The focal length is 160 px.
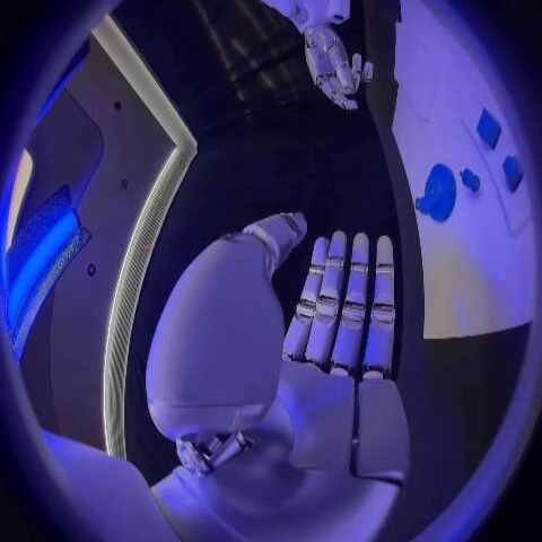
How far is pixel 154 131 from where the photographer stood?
1029 millimetres
